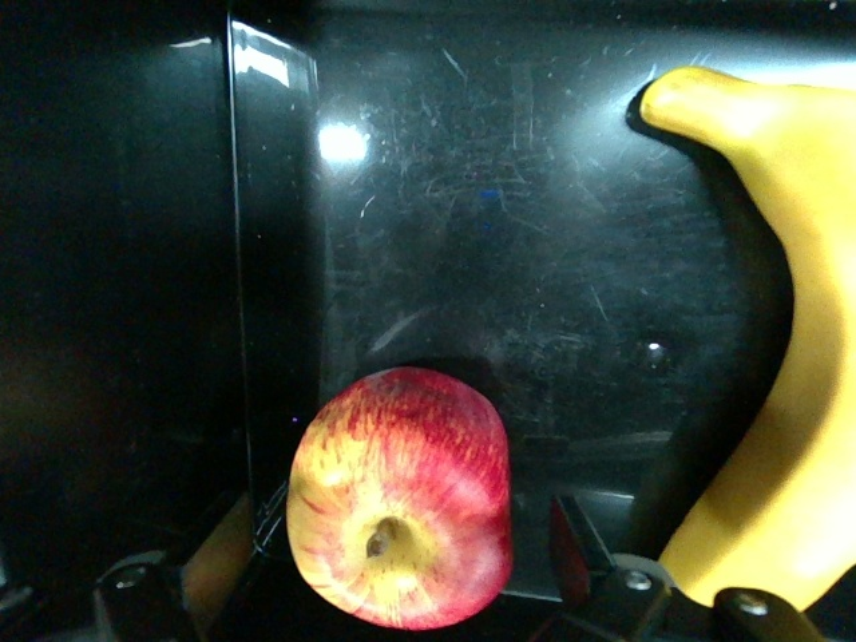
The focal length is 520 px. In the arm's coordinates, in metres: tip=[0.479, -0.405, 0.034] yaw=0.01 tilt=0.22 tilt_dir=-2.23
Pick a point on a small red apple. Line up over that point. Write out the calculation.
Small red apple: at (401, 498)
Spot straight below the gripper: (399, 522)
Error right in the picture ~ 0.007 m
Error up in the picture ~ 0.027 m
Picture right, in the arm's axes = (cos(yaw), sin(yaw)) = (cos(0.01), sin(0.01)) = (1.000, 0.010)
Picture up, in the arm's axes = (-sin(yaw), cos(yaw)) = (-0.010, 1.000)
Move = error right * picture right + error up * picture up = 0.007 * (1.000, 0.010) + 0.027 * (-0.010, 1.000) = (0.007, 0.027) m
Target = tip + move = (0.479, -0.405) + (0.007, 0.027) = (0.486, -0.378) m
Length of the move = sqrt(0.007**2 + 0.027**2) = 0.028 m
Lined up before moving (within 0.02 m)? 0.028 >= 0.02, so no
